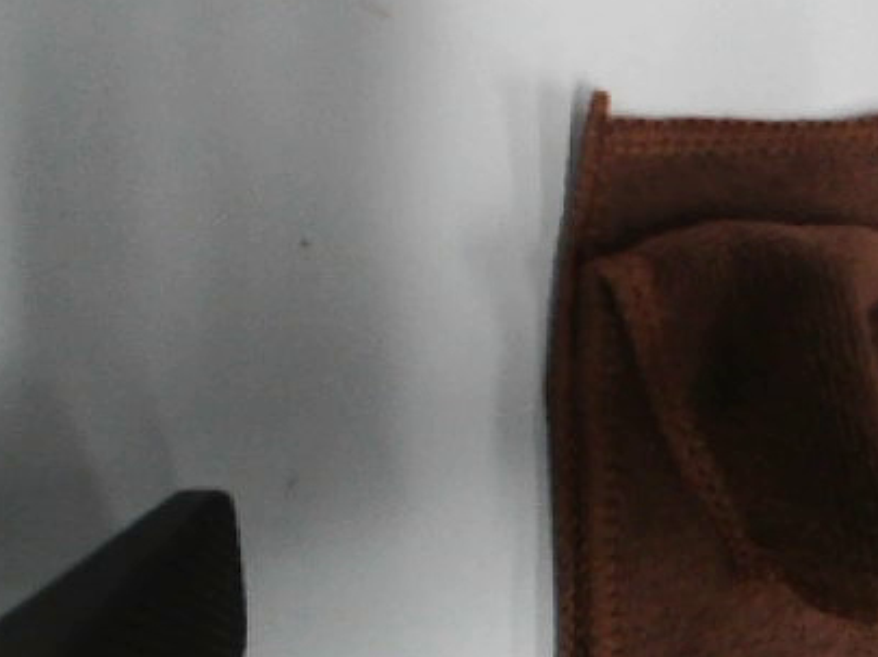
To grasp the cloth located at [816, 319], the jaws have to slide right.
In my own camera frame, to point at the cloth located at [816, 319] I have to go up.
